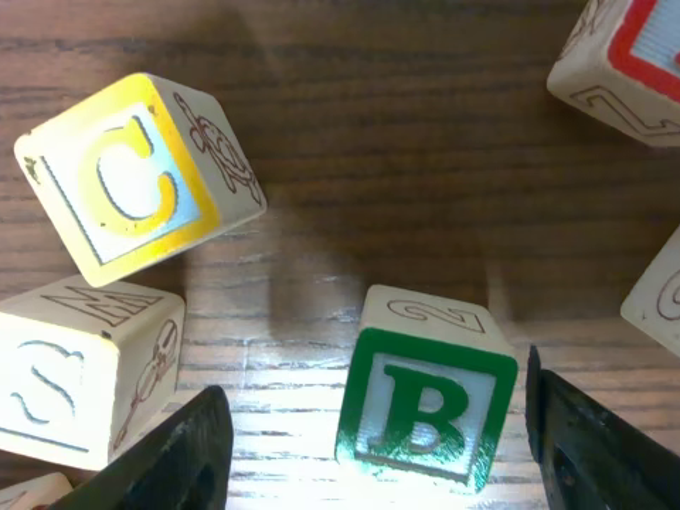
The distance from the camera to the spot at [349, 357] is 11.8 cm.
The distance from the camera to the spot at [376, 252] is 11.1 cm.
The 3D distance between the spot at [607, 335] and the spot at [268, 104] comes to 9.8 cm.
